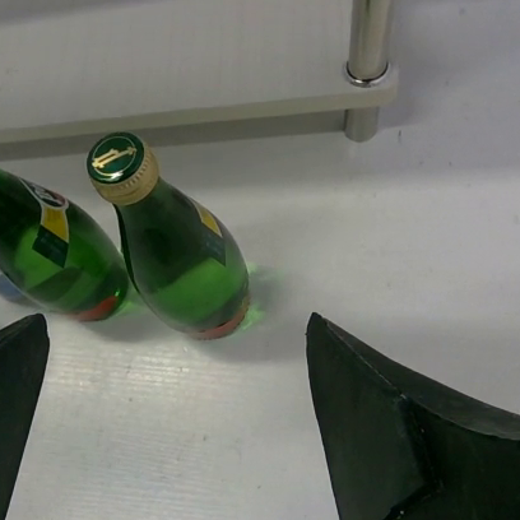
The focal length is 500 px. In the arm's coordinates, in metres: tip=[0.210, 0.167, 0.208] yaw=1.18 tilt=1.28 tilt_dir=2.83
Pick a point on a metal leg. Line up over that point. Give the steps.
Metal leg: at (371, 22)
Where the gripper would land: (267, 411)
Error right in the image: about 0.087 m
Error up in the image: about 0.206 m
Image right, in the arm's axes = (cos(yaw), sin(yaw)) = (cos(1.18), sin(1.18)) = (0.381, 0.925)
Image up, in the arm's axes = (-sin(yaw), cos(yaw)) = (-0.925, 0.381)
Move = error right * image right + error up * image up = 0.087 * (0.381, 0.925) + 0.206 * (-0.925, 0.381) = (-0.157, 0.159) m
New position = tip + move = (0.210, 0.167) + (-0.157, 0.159) = (0.053, 0.326) m
Distance to move = sqrt((-0.157)^2 + 0.159^2) = 0.223 m
Lined up to begin with (within 0.02 m)? 0.223 >= 0.02, so no
